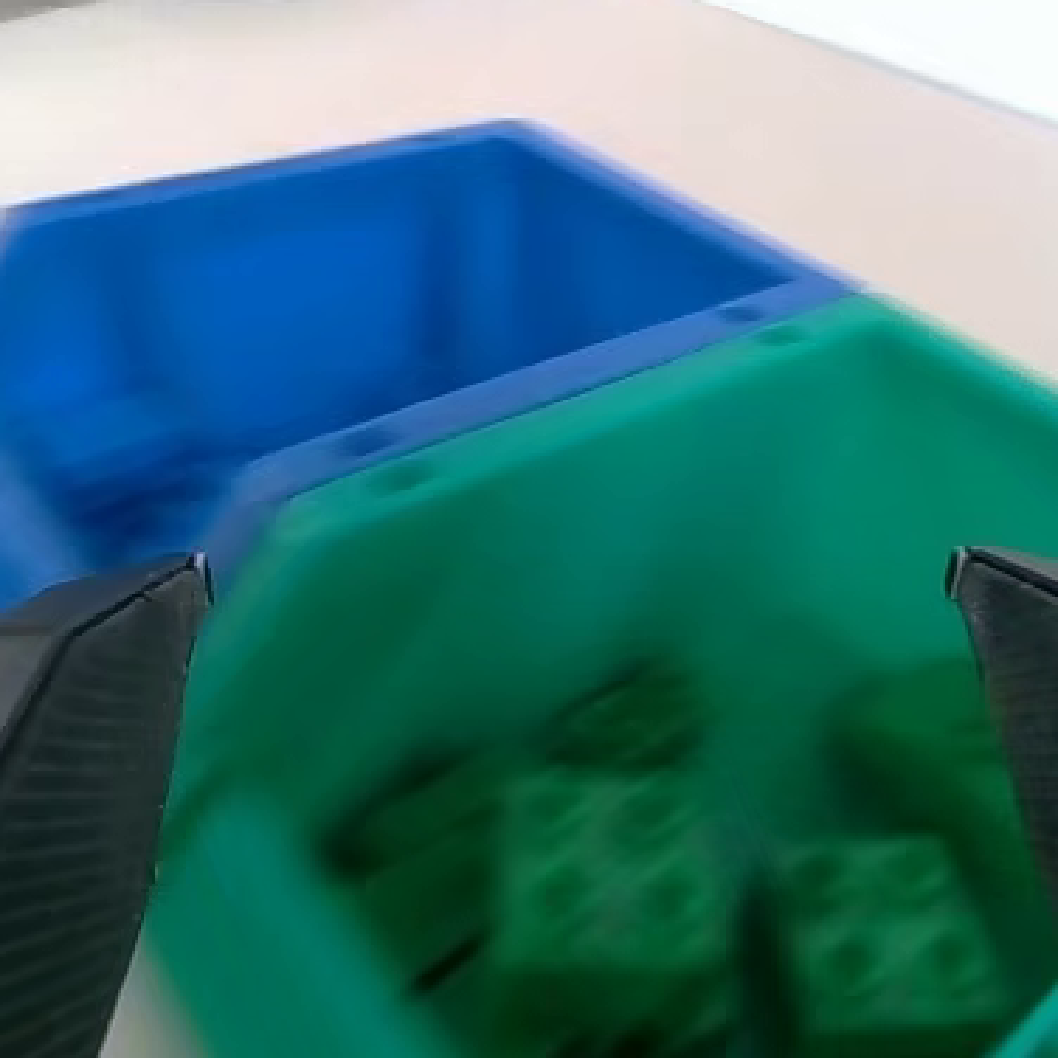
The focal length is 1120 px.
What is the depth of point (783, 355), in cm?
21.5
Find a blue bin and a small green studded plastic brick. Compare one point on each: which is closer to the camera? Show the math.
Blue bin: pixel (173, 353), depth ~ 26.7 cm
Small green studded plastic brick: pixel (893, 980), depth ~ 17.1 cm
Depths: 17.1 < 26.7
Answer: small green studded plastic brick
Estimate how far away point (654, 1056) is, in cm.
16.6
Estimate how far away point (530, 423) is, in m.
0.187
